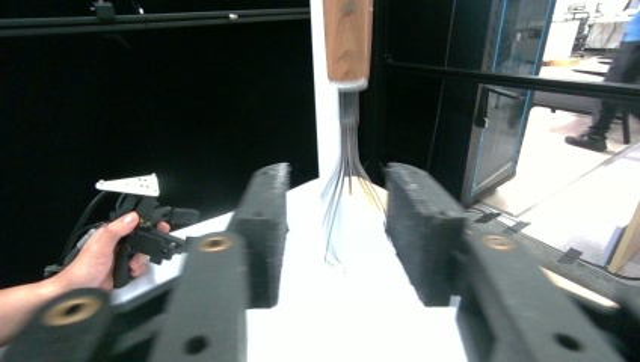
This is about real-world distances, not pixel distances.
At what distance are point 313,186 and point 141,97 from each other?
0.736m

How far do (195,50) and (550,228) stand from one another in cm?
181.8

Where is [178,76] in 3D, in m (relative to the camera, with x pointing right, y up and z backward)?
(-0.485, 0.360, -1.128)

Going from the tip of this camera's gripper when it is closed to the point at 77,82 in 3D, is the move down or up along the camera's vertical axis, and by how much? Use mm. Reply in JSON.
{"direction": "up", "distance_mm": 301}

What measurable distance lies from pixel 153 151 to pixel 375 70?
0.997m

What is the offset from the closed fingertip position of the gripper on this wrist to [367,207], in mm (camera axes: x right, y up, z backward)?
(84, -45, -520)

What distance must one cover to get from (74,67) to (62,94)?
8.8 cm

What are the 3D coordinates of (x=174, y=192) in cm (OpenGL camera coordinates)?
(-55.6, -4.6, -125.5)

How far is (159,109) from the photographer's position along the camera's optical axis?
3.693 feet

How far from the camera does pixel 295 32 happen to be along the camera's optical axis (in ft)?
4.346

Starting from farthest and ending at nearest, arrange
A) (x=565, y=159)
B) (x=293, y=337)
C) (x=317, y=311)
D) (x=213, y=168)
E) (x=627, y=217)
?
(x=565, y=159) > (x=627, y=217) > (x=213, y=168) > (x=317, y=311) > (x=293, y=337)

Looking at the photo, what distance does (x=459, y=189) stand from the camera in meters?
1.666

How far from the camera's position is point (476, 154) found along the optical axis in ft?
5.382

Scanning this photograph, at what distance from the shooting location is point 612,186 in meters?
1.972

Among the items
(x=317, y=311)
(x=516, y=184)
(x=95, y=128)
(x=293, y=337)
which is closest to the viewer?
(x=293, y=337)

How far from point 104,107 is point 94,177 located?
0.775ft

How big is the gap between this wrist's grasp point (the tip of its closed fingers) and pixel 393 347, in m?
0.308

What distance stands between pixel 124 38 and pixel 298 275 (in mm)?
964

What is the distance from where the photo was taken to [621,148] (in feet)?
8.089

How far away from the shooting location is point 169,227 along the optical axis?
1.693ft

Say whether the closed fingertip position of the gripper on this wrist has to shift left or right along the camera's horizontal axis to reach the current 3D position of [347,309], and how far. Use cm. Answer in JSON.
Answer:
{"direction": "right", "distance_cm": 2.7}

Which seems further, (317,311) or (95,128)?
(95,128)

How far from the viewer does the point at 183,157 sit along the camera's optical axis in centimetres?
123.1

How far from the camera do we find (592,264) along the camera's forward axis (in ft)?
4.610

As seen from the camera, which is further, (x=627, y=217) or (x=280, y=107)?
(x=627, y=217)

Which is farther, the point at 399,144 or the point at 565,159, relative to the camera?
the point at 565,159

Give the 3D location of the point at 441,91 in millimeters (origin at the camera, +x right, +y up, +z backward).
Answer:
(559, 409, -1499)
